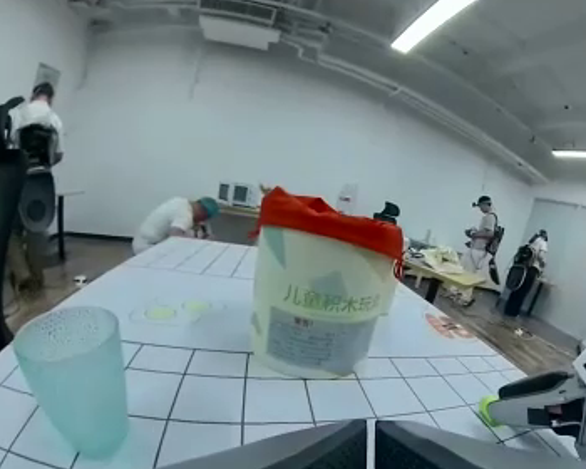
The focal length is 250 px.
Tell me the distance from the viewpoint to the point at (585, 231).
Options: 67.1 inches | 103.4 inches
103.4 inches
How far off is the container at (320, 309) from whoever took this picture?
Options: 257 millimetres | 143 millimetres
257 millimetres
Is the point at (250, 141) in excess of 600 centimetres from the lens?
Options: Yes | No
No
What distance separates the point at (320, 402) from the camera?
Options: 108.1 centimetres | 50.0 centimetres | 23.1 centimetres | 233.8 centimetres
23.1 centimetres
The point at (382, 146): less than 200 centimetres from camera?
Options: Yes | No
No
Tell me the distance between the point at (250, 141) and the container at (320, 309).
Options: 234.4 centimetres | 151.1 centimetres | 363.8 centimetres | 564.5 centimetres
363.8 centimetres
